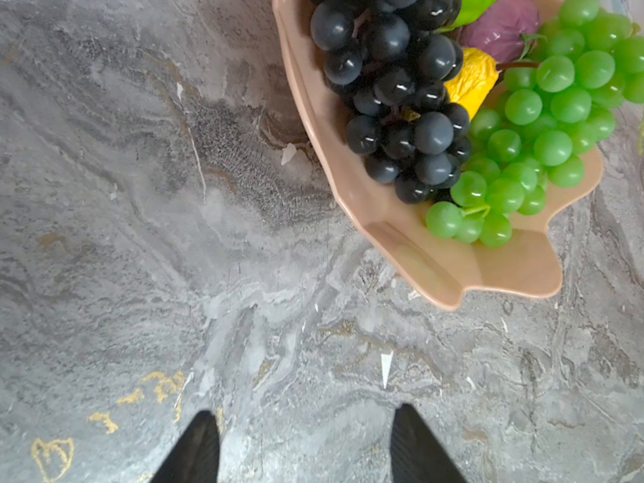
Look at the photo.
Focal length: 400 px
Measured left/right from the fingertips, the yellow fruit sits 94mm to the right.
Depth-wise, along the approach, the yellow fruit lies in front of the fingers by 155mm.
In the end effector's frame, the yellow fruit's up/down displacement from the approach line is 46mm up.
